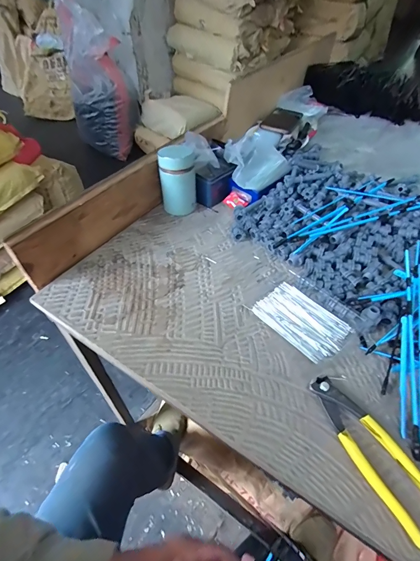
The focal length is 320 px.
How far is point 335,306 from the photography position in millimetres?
452

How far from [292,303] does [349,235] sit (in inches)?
7.12

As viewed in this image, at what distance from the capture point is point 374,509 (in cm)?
30.7

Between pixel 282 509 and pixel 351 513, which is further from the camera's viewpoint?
pixel 282 509

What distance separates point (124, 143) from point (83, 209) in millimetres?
2034

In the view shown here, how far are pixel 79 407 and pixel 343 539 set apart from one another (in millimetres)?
858

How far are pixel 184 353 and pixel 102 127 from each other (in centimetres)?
213.6

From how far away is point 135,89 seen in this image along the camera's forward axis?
2.057 metres

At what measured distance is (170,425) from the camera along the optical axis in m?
0.899

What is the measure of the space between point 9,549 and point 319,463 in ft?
0.997

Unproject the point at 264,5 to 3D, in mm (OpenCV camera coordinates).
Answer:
(326, -1646, 1922)

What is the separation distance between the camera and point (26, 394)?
115.0 centimetres

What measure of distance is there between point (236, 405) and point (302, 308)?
171 millimetres

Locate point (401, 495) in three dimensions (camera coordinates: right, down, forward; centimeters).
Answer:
(18.6, 20.9, 31.1)

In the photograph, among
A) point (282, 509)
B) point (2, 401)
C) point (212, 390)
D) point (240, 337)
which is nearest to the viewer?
point (212, 390)

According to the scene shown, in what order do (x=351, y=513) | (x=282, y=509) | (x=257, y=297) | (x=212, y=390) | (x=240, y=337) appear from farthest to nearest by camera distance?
(x=282, y=509), (x=257, y=297), (x=240, y=337), (x=212, y=390), (x=351, y=513)

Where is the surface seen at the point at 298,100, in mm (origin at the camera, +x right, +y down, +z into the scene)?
(249, -503, 901)

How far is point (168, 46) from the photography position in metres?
2.097

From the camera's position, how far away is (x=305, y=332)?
440mm

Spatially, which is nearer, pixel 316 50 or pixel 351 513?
pixel 351 513

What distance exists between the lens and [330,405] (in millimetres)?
369

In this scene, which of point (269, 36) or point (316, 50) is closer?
point (316, 50)

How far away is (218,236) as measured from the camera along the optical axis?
22.95 inches
